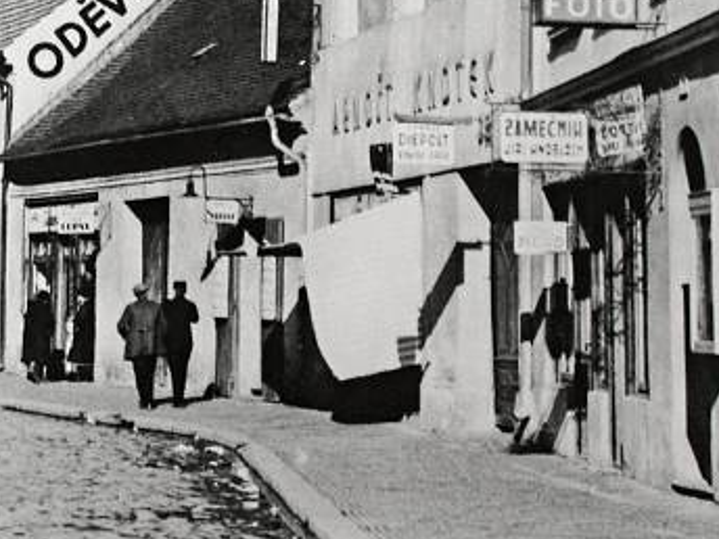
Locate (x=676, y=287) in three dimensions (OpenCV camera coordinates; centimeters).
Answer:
(224, 12, 1304)

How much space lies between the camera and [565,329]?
15.7 meters

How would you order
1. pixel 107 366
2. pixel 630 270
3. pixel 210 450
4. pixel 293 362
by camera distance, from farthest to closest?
pixel 107 366, pixel 293 362, pixel 210 450, pixel 630 270

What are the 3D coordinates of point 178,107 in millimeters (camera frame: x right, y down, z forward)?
(-2622, -2350, 26210)

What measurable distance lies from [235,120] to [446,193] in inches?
245

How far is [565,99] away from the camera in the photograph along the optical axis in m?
15.5

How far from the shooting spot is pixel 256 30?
2703 cm

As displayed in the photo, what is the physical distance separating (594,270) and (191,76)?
13080 mm

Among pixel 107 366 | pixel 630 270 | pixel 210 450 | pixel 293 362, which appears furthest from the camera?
pixel 107 366

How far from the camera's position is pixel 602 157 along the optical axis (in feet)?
47.1

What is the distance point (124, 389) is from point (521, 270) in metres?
10.4

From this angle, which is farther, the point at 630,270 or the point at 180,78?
the point at 180,78

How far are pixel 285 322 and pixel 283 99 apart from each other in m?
2.83

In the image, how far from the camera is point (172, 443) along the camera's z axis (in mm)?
17532

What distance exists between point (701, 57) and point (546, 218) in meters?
4.21

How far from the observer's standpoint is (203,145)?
82.6ft

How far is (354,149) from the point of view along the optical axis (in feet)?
68.4

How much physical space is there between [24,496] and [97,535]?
6.42 ft

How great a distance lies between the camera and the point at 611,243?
48.4ft

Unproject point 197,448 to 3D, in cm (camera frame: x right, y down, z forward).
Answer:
(-153, 169, 1719)

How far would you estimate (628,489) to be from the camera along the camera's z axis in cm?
1295

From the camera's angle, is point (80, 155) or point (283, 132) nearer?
point (283, 132)

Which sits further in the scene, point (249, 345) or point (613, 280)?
point (249, 345)
